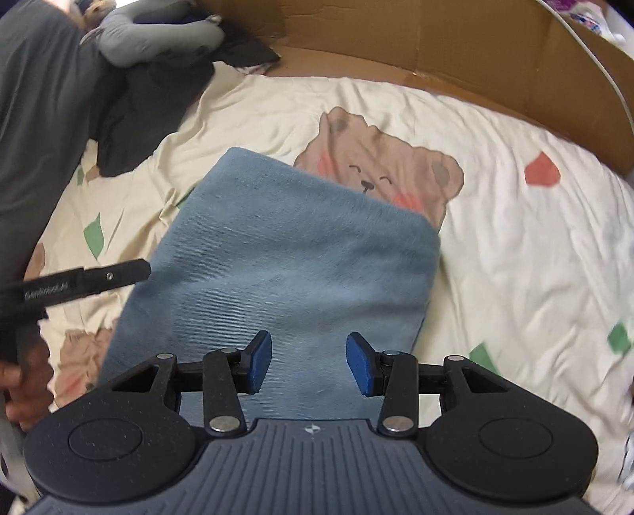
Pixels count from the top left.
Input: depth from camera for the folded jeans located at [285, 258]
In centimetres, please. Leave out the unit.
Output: 25.4
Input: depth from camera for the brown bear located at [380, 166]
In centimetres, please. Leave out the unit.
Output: 33.1
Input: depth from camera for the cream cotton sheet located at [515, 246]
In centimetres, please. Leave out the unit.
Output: 27.5
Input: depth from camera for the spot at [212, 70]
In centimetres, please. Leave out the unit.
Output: 38.8
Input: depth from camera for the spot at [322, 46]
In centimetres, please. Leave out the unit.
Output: 48.0
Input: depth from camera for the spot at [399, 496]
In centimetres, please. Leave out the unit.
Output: 3.9
